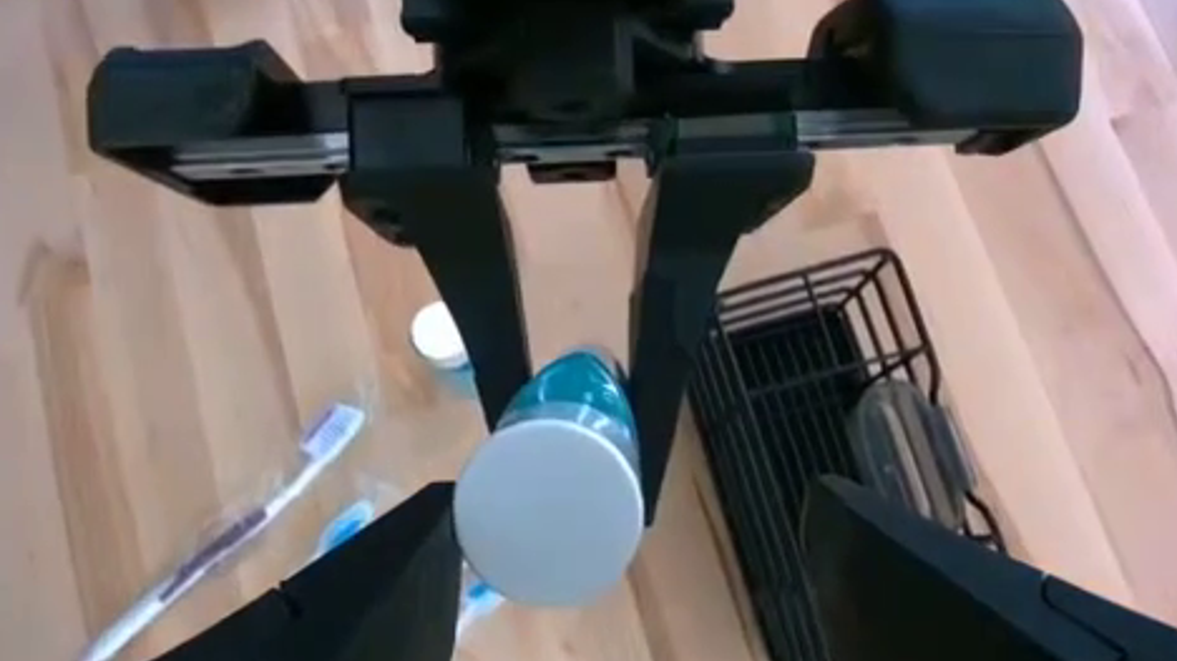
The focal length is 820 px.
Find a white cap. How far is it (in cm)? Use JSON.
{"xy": [552, 493], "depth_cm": 9.2}
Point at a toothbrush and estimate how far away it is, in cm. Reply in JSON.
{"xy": [328, 438], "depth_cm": 39.3}
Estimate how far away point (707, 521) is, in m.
0.386
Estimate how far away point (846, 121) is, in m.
0.162
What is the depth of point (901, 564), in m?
0.081
